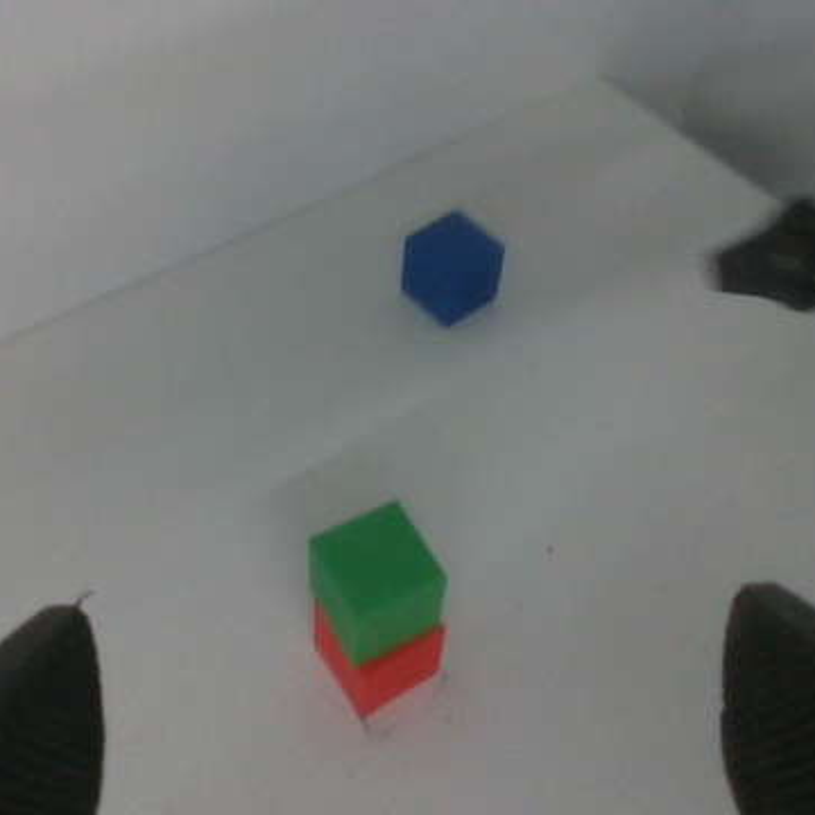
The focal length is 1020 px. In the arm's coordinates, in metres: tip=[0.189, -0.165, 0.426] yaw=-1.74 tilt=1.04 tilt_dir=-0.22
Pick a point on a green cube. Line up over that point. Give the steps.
Green cube: at (374, 576)
Going straight down, the gripper lands: below the picture
Offset right in the picture ≈ 0.016 m
Offset up in the picture ≈ 0.189 m
Picture right, in the arm's axes = (cos(yaw), sin(yaw)) = (cos(-1.74), sin(-1.74)) = (-0.168, -0.986)
Picture up, in the arm's axes = (-sin(yaw), cos(yaw)) = (0.986, -0.168)
Move = offset right × picture right + offset up × picture up = 0.016 × (-0.168, -0.986) + 0.189 × (0.986, -0.168) = (0.184, -0.048) m
New position = tip + move = (0.189, -0.165) + (0.184, -0.048) = (0.373, -0.213) m
Distance to move = √(0.184² + (-0.048)²) = 0.190 m
Already lined up (within 0.02 m)? 0.190 ≥ 0.02, so no
